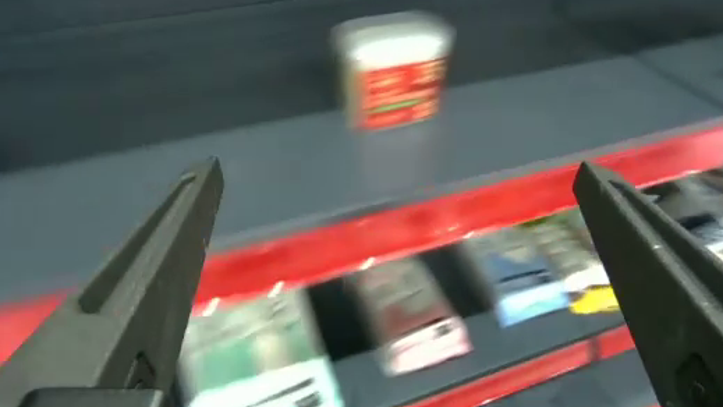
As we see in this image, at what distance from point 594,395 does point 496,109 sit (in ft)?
2.96

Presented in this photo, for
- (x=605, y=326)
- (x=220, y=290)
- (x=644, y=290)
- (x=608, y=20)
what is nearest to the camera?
(x=644, y=290)

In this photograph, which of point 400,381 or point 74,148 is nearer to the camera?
point 74,148

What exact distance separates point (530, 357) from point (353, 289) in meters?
0.30

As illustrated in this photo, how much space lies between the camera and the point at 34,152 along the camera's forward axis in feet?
1.45

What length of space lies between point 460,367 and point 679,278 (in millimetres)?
663

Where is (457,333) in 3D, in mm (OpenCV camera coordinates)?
(147, 202, 711)

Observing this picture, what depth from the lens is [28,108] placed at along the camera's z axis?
1.632ft

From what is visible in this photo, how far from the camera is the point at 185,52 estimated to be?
0.56 metres

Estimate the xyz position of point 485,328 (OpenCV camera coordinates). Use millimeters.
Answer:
(200, 203, 747)

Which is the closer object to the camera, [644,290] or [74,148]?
[644,290]

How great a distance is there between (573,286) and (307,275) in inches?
22.17

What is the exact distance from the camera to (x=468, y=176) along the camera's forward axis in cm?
36.9

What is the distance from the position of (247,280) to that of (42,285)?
0.14 m

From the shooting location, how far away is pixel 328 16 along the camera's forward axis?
0.58 m

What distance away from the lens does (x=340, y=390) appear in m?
0.68

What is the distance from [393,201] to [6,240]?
11.71 inches

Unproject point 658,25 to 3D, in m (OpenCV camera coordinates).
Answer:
(0.370, -0.222, 0.563)

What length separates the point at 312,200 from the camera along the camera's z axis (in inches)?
14.30

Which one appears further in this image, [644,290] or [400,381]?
[400,381]

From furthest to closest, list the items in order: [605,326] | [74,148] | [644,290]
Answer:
[605,326] → [74,148] → [644,290]

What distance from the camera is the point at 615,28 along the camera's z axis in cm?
56.0

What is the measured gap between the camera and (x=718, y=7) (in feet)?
1.99
